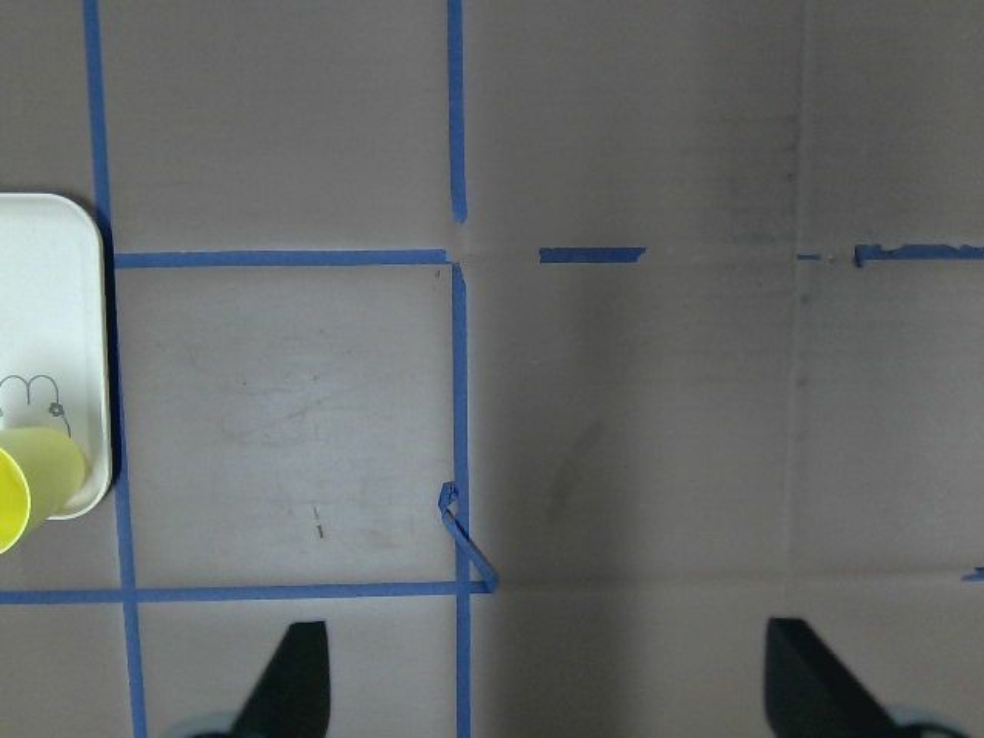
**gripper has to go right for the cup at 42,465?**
no

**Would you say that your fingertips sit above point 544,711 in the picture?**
yes

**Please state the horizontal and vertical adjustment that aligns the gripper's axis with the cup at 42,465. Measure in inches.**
11.5 in to the left; 1.2 in down

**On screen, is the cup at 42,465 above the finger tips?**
yes

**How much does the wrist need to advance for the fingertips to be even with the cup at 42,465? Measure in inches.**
10.9 in

